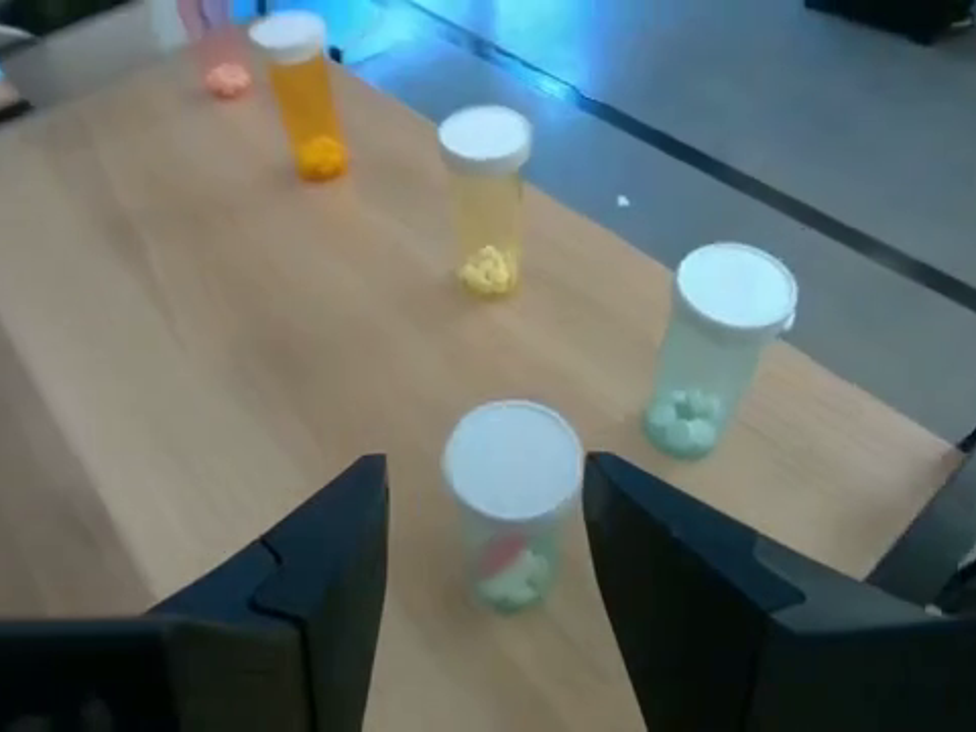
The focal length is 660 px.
### Does the extended centerline of the gripper come within 5 cm of the yellow bottle located at (x=480, y=194)? Answer in JSON.
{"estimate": true}

### What forward advance puts the fingertips level with the pale green bottle located at (x=710, y=348), in cm? Answer in JSON.
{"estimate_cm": 5.0}

### The yellow bottle located at (x=480, y=194): how far in front of the fingers, along the direction the hand points, in cm? Answer in JSON.
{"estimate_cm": 10.9}

### fingers to the orange bottle located at (x=301, y=92) how far
Give it in cm. Answer in JSON.
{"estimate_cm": 20.1}

### Align with the pale green bottle located at (x=710, y=348): left or right? Answer in JSON.
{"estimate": "right"}

